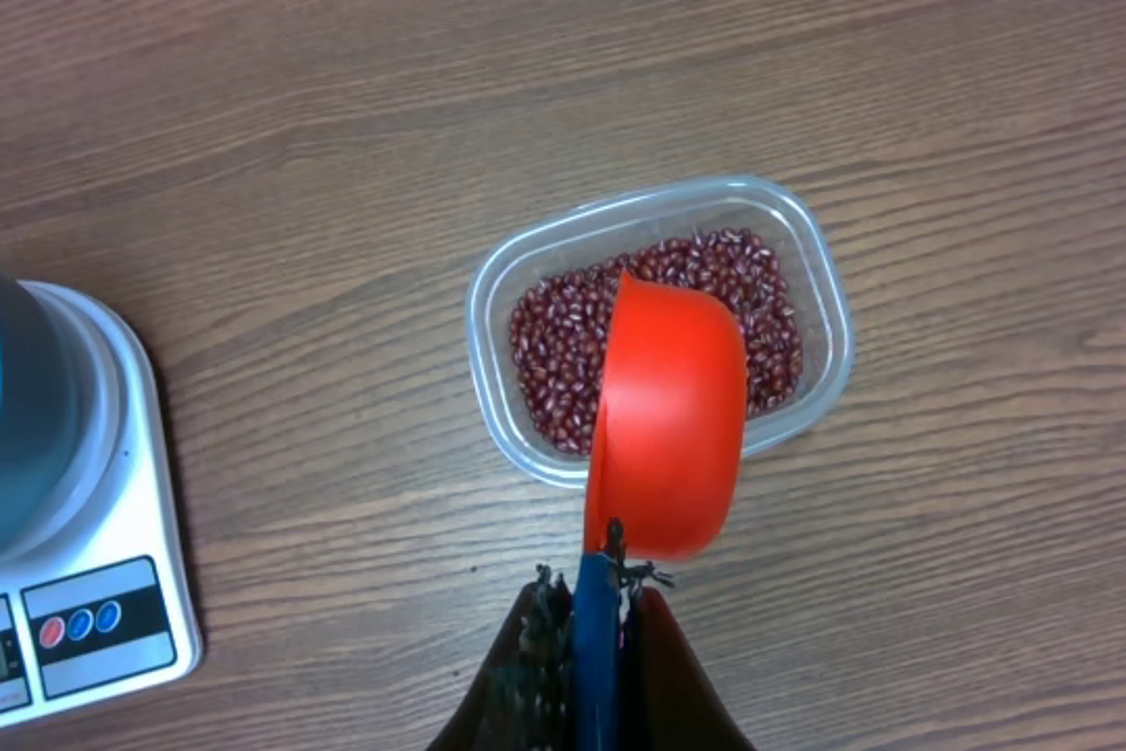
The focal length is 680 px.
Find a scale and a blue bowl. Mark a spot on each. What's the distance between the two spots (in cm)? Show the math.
Scale: pixel (74, 626), depth ≈ 32.9 cm
Blue bowl: pixel (15, 372), depth ≈ 27.1 cm
Gap across the image ≈ 12.7 cm
Depth gap = 32.9 − 27.1 = 5.8 cm
Total distance = √(gap across the image² + depth gap²) = √(12.7² + 5.8²) = 14.0 cm
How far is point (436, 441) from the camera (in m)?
0.355
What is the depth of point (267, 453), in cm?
35.8
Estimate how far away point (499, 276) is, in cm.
29.3
